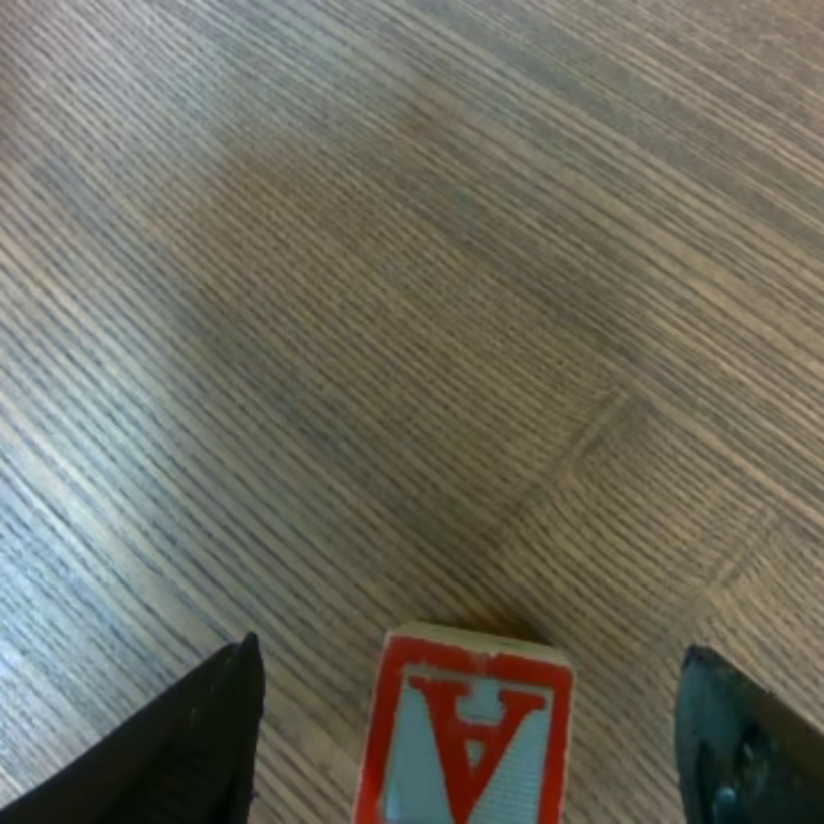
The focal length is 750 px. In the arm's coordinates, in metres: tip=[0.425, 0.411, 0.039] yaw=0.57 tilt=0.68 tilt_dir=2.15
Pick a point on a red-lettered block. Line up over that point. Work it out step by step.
Red-lettered block: at (472, 745)
Spot straight below the gripper: (469, 670)
Offset right in the picture ~ 0.001 m
Offset up in the picture ~ -0.010 m
Picture right, in the arm's axes = (cos(yaw), sin(yaw)) = (cos(0.57), sin(0.57)) = (0.842, 0.540)
Picture up, in the arm's axes = (-sin(yaw), cos(yaw)) = (-0.540, 0.842)
Move = offset right * picture right + offset up * picture up = 0.001 * (0.842, 0.540) + (-0.010) * (-0.540, 0.842) = (0.006, -0.008) m
Target = tip + move = (0.425, 0.411) + (0.006, -0.008) = (0.431, 0.403) m
Length of the move = sqrt(0.006**2 + (-0.008)**2) = 0.010 m
Lined up before moving (within 0.02 m)? 0.010 < 0.02, so yes
